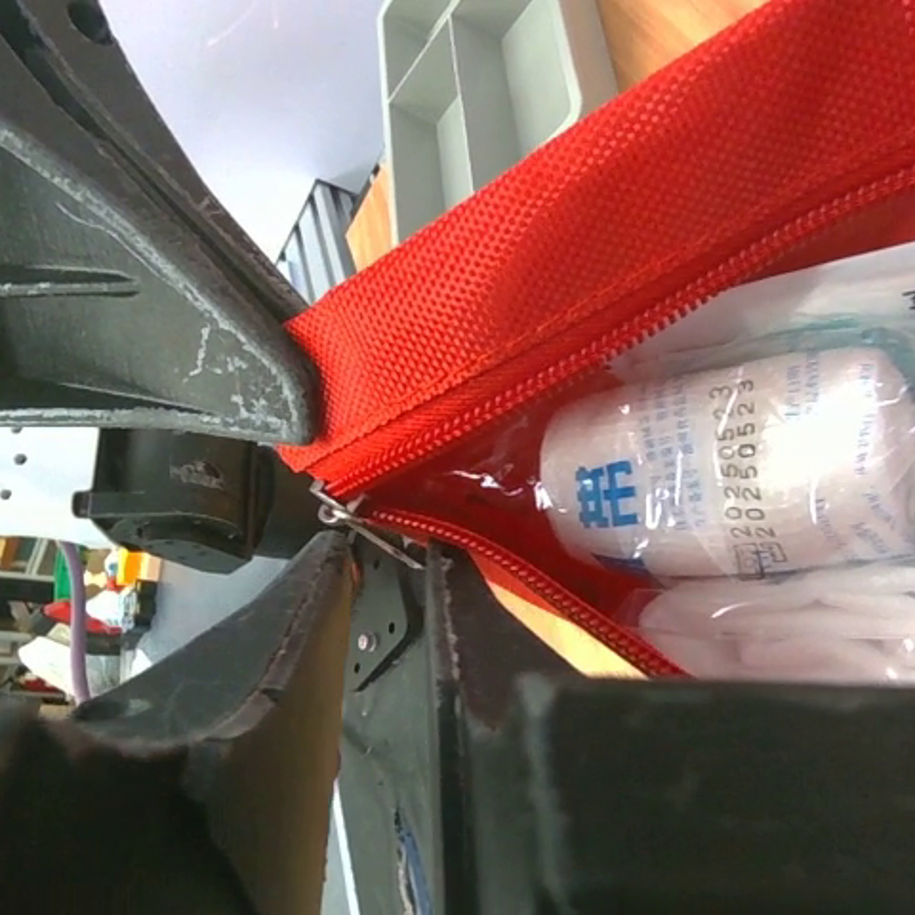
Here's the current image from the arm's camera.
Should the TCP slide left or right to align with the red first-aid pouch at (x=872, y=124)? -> right
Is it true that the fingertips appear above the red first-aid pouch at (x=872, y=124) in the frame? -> no
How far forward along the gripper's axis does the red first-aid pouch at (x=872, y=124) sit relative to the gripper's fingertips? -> 0.9 cm
